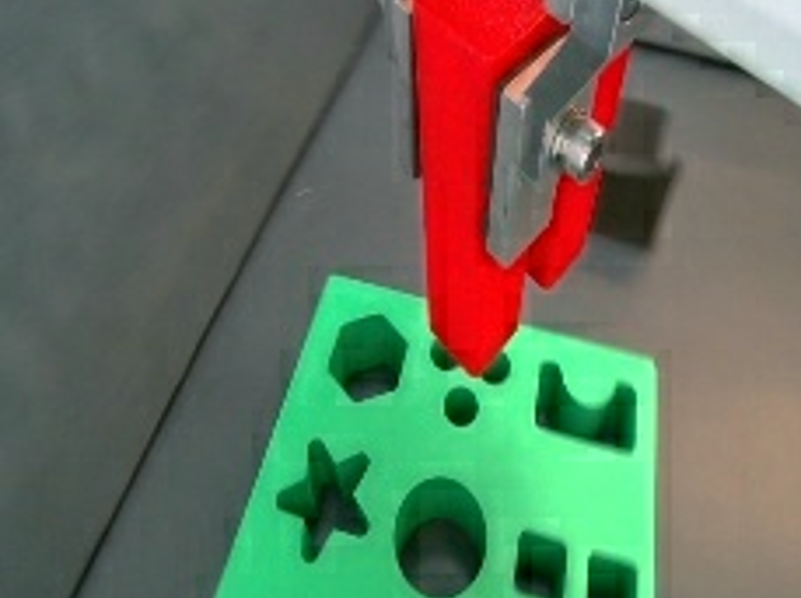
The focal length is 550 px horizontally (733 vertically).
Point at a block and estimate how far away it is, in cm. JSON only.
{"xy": [424, 540], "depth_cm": 35.4}
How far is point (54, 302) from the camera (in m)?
0.353
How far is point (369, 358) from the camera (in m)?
0.405
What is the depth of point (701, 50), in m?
0.592
